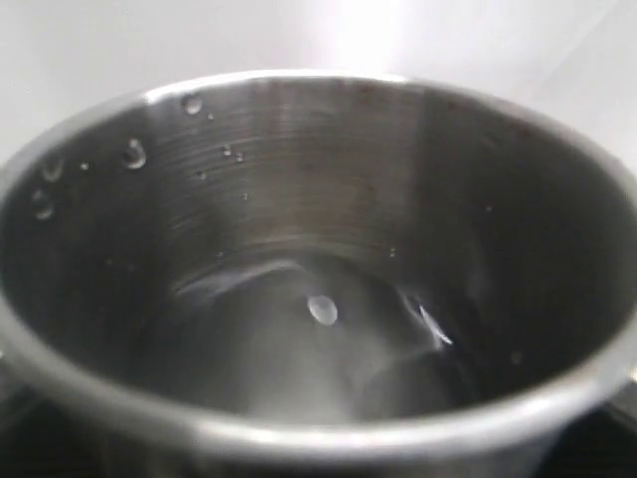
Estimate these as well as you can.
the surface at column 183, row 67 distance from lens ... 0.19m
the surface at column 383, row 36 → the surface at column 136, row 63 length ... 0.10m
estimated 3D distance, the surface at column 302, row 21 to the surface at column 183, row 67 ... 0.05m
